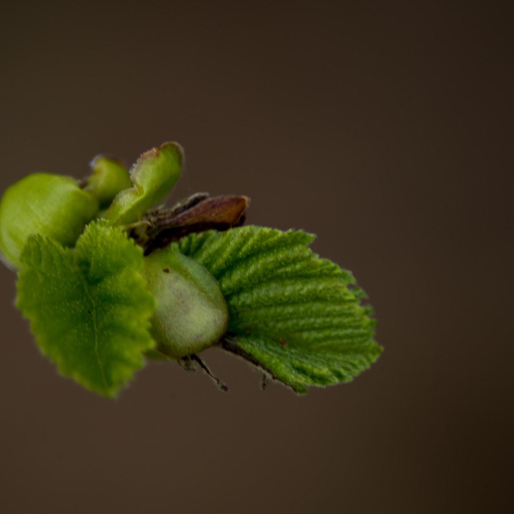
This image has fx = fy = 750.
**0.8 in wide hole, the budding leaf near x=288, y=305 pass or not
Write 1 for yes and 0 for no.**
1

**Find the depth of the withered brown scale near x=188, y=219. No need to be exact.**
2 in or so.

